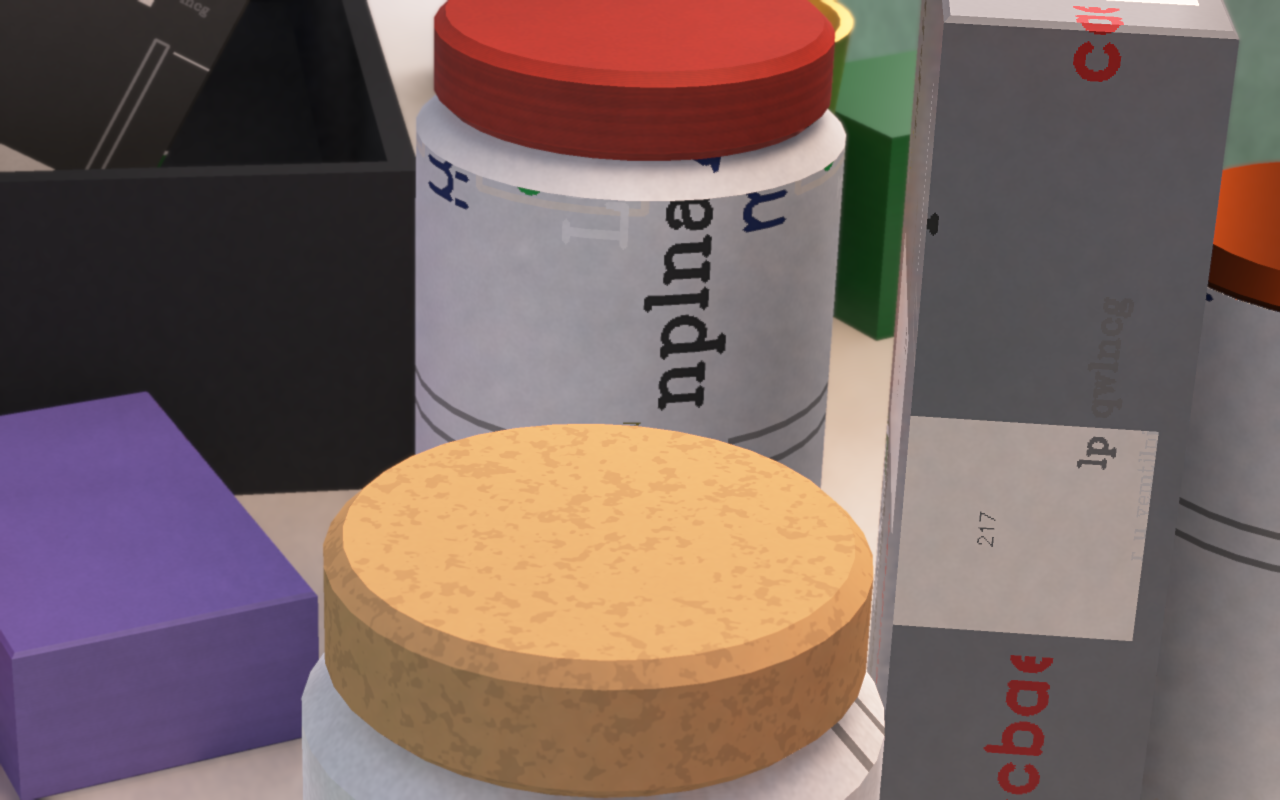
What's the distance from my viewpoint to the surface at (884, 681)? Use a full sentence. The scene depth at the surface at (884, 681) is 40.4 cm.
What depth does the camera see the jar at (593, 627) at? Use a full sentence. The jar at (593, 627) appears at a camera distance of 25.9 cm.
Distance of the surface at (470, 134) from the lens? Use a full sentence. The photo places the surface at (470, 134) at a depth of 45.0 cm.
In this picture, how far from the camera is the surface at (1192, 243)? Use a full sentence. From where the picture was taken, the surface at (1192, 243) is about 36.1 cm away.
